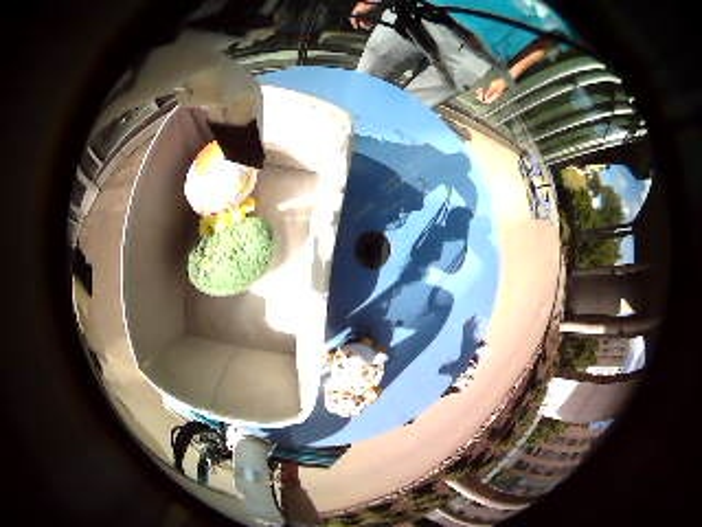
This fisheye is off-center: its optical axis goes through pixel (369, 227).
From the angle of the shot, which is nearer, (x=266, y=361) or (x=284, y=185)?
(x=266, y=361)

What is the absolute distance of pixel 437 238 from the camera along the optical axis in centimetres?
39.3

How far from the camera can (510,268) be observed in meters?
1.992

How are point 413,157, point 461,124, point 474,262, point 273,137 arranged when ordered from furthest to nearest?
point 461,124 > point 474,262 > point 413,157 > point 273,137

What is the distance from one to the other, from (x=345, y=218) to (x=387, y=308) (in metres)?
0.199

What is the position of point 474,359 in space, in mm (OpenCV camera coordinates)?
(967, 1039, 1105)

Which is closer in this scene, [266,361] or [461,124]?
[266,361]

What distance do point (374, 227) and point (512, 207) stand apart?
10.479 feet

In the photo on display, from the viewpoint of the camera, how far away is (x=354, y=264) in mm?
307

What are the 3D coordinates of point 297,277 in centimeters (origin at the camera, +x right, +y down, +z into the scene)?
(-11.5, 5.8, 25.7)

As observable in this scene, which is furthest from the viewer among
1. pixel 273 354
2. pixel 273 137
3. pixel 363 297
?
pixel 363 297

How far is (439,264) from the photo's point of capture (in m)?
0.390

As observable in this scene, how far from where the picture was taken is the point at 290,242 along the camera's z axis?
0.257 m

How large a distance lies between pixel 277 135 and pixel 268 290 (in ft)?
0.775

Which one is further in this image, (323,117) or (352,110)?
(352,110)

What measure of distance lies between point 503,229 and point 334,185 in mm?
2754

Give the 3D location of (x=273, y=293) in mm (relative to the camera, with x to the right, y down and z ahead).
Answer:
(-153, 82, 241)

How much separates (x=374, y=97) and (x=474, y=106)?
8.512 ft

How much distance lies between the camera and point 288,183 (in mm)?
261

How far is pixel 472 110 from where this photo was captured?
1.654m

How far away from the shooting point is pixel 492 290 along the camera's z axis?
0.492 m

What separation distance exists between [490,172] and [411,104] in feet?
8.083

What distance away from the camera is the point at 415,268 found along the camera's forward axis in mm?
360
